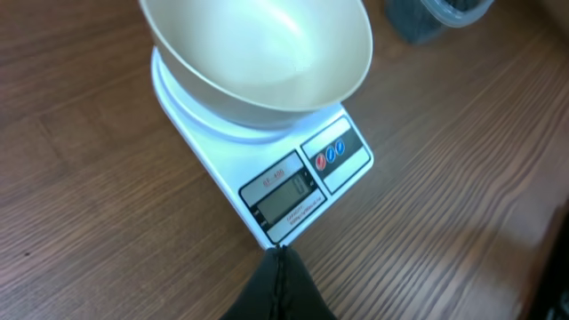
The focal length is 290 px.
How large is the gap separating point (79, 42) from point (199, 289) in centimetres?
22.8

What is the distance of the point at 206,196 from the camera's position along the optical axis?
0.800 ft

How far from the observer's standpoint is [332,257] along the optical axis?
0.271 meters

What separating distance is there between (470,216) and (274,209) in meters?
0.271

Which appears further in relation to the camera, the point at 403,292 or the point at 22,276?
the point at 403,292

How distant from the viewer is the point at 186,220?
9.12 inches

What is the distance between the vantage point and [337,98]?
0.201 m

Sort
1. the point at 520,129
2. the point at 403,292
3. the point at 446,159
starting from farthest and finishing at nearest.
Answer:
1. the point at 520,129
2. the point at 446,159
3. the point at 403,292

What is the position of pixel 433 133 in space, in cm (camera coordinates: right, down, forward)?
(19.6, -3.6, 37.9)

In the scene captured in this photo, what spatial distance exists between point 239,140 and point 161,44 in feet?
0.316

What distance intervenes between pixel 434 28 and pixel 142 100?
37.2cm

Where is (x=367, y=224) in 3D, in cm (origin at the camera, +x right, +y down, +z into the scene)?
(8.5, 6.5, 29.7)

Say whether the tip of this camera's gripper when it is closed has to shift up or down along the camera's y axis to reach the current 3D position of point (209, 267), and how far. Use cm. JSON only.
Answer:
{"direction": "down", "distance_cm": 5.0}

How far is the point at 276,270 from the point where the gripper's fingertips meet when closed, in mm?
18

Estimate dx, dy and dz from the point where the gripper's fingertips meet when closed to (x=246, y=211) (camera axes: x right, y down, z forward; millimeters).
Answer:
(-30, 6, 137)

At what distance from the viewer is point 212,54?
0.790 ft

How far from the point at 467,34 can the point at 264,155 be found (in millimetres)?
463

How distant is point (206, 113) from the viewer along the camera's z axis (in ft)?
0.735

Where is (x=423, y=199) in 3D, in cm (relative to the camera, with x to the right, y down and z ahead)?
(16.3, 4.5, 33.8)

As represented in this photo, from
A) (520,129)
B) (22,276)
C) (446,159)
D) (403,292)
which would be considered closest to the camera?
(22,276)

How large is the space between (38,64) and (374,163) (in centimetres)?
32.2

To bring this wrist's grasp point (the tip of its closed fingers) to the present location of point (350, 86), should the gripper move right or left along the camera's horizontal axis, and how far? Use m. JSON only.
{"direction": "right", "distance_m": 0.049}

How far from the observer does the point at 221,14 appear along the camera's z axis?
0.829 feet

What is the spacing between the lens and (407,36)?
409 millimetres

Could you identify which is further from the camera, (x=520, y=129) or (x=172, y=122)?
(x=520, y=129)

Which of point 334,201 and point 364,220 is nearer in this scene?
point 334,201

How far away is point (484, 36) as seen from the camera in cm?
51.5
